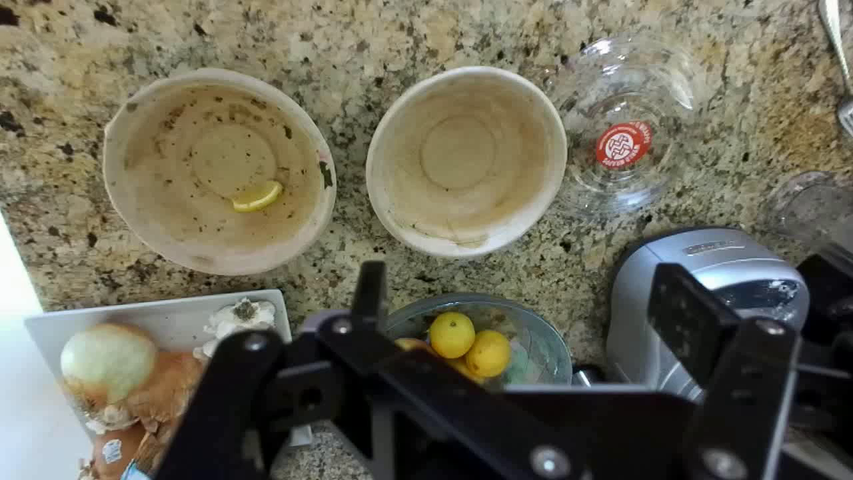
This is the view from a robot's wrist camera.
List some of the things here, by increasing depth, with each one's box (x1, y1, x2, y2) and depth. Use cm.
- beige ceramic bowl: [103, 69, 336, 275]; 49.2 cm
- onion: [60, 323, 158, 414]; 52.0 cm
- lemon wedge: [231, 181, 283, 212]; 52.0 cm
- silver toaster: [606, 227, 809, 400]; 53.8 cm
- clear glass bowl: [545, 37, 704, 215]; 54.1 cm
- garlic bulb: [84, 403, 139, 435]; 54.1 cm
- onion: [93, 424, 146, 480]; 54.3 cm
- beige ceramic bowl: [367, 67, 566, 258]; 54.9 cm
- onion: [124, 352, 203, 424]; 56.6 cm
- garlic bulb: [193, 298, 276, 359]; 56.7 cm
- white rectangular tray: [25, 289, 313, 446]; 58.1 cm
- yellow lemon: [429, 312, 475, 359]; 58.5 cm
- yellow lemon: [465, 330, 511, 377]; 60.5 cm
- clear drinking glass: [767, 171, 853, 269]; 62.2 cm
- clear glass bowl: [381, 293, 572, 387]; 65.9 cm

